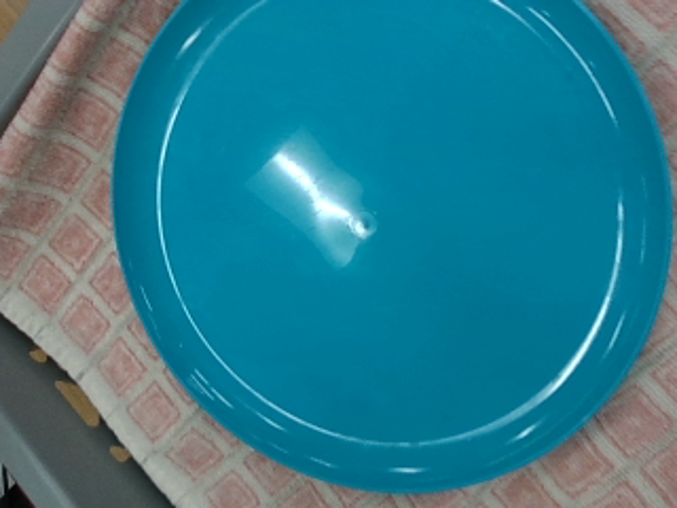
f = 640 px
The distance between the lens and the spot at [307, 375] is nine inches.
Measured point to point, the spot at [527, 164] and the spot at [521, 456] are four inches apart.
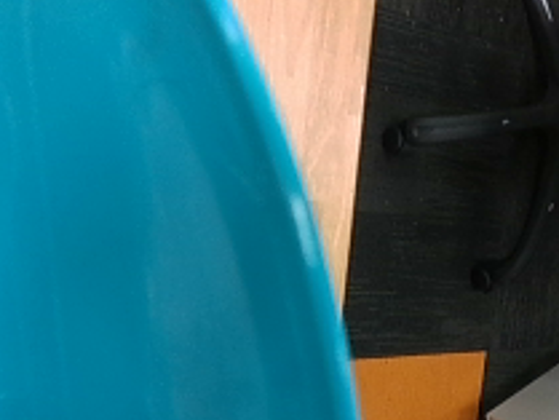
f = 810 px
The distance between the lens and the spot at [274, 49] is fifteen inches.
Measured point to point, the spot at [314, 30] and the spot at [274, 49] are one inch apart.
